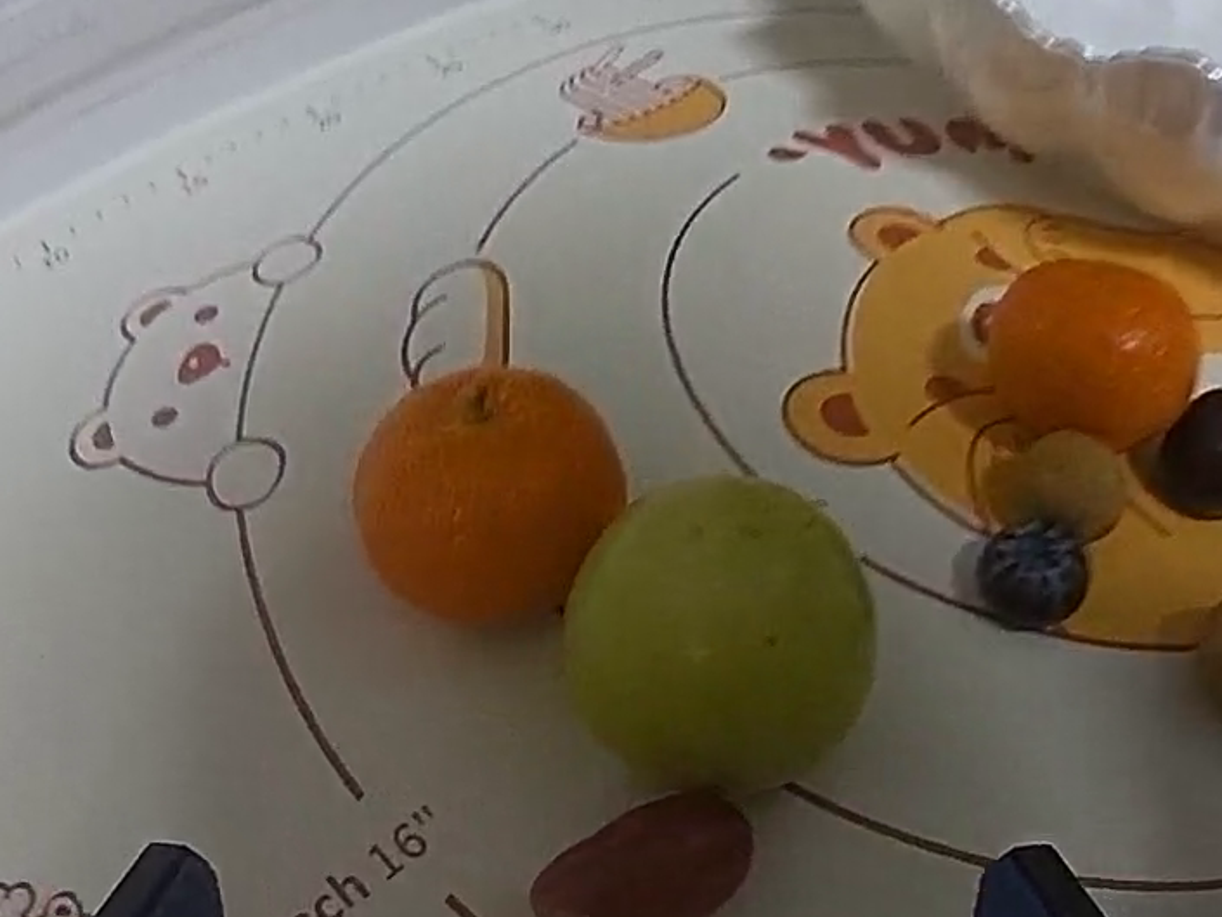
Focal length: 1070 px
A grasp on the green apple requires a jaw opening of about 46 millimeters.
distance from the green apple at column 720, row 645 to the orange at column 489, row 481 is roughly 49 millimeters
